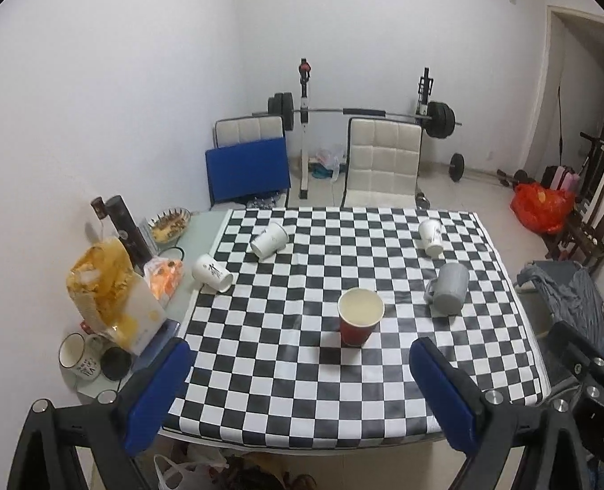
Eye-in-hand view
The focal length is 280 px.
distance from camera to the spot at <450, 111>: 177.0 centimeters
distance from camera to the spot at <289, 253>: 74.8 centimeters
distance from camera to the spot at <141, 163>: 80.9 centimeters
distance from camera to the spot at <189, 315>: 61.0 centimeters
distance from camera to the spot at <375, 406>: 44.2 centimeters
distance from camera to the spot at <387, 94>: 208.5 centimeters
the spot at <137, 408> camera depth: 6.4 centimeters
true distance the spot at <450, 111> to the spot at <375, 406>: 218.3 centimeters
